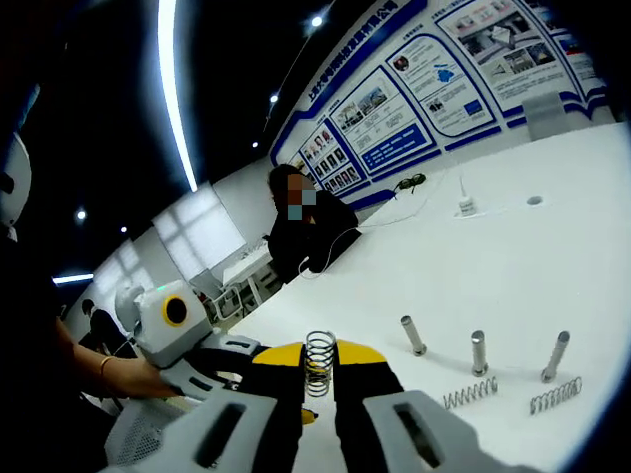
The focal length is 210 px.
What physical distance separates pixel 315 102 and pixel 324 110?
0.706 ft

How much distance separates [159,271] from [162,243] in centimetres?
63.7

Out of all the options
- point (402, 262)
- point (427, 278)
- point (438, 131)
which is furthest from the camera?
point (438, 131)

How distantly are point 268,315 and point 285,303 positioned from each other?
0.062 metres

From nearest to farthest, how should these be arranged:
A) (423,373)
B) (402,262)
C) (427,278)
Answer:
(423,373) < (427,278) < (402,262)

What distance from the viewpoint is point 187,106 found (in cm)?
212.9

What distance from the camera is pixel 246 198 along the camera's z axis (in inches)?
185.53

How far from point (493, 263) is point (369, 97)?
2.504 meters

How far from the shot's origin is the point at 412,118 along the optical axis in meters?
1.833

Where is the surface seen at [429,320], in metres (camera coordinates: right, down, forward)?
(0.148, 0.109, 0.229)

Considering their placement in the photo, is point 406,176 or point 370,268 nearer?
point 370,268

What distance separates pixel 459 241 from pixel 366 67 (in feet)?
7.940

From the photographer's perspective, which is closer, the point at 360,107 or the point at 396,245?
the point at 396,245

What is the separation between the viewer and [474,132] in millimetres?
1389

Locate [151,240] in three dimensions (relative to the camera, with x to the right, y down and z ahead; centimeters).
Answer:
(-374.0, 5.5, 372.1)

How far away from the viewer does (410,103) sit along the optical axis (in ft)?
5.655

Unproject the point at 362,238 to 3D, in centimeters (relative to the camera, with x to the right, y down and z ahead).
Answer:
(16.2, 0.7, 71.4)

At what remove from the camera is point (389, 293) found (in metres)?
0.342

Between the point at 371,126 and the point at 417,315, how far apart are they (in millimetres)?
2594

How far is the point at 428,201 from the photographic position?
0.640 metres

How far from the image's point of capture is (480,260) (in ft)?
0.825

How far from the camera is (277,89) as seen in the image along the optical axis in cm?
290.8

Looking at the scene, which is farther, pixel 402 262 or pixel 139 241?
pixel 139 241
